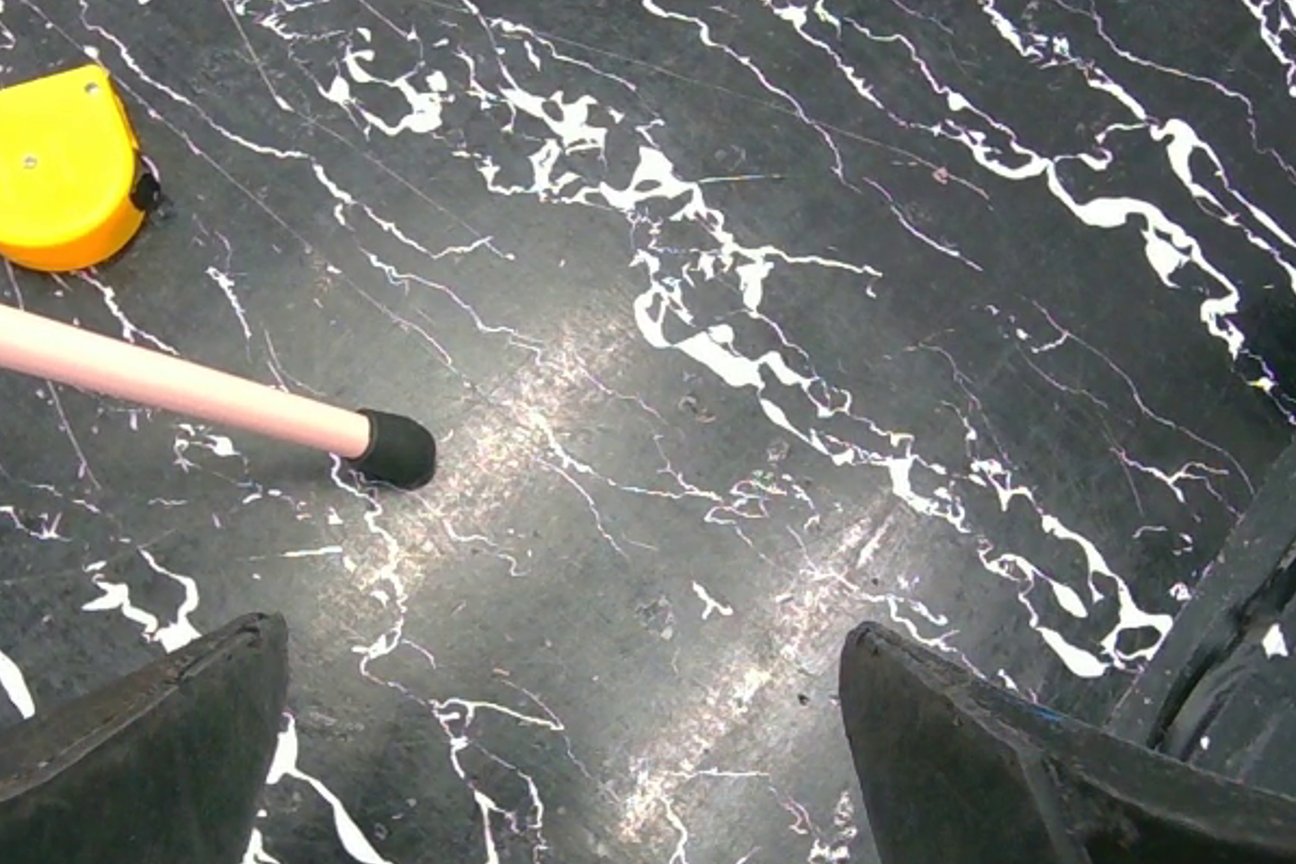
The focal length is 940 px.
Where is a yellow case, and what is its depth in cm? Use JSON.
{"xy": [33, 146], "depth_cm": 28.6}
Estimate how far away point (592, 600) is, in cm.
30.2
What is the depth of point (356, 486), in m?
0.299
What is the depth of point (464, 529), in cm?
30.1
